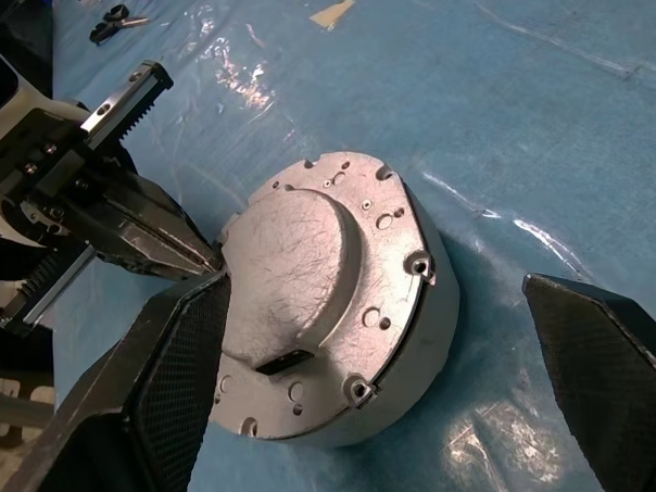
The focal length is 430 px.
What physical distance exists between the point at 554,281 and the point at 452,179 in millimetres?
87

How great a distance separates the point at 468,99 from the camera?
181 millimetres

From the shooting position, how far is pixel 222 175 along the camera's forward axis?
263 millimetres

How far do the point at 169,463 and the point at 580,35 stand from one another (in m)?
0.20

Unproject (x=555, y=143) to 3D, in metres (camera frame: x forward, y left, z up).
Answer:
(0.150, -0.081, 0.036)

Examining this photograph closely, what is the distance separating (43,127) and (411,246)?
143 mm

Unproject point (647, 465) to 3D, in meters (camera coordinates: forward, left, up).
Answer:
(0.061, -0.046, -0.032)

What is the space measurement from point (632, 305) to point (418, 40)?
0.19 meters

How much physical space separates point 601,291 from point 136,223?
13.2cm

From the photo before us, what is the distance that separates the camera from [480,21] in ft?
0.66

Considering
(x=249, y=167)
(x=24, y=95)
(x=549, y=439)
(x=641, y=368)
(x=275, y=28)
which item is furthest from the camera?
(x=275, y=28)

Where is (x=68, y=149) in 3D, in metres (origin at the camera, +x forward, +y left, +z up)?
(0.158, 0.096, 0.036)

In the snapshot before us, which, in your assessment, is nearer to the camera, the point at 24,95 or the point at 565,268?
the point at 565,268

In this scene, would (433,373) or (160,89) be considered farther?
(160,89)

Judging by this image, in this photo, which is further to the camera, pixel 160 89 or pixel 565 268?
pixel 160 89

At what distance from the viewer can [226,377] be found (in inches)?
5.11

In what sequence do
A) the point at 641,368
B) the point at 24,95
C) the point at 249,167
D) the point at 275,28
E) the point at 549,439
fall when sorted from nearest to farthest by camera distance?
1. the point at 641,368
2. the point at 549,439
3. the point at 24,95
4. the point at 249,167
5. the point at 275,28

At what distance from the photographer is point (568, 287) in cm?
8.2

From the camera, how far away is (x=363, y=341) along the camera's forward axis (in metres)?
0.11

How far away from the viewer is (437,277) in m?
0.11

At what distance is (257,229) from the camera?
13.8 centimetres

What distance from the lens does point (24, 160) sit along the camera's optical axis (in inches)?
6.09

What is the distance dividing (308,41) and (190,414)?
261 millimetres
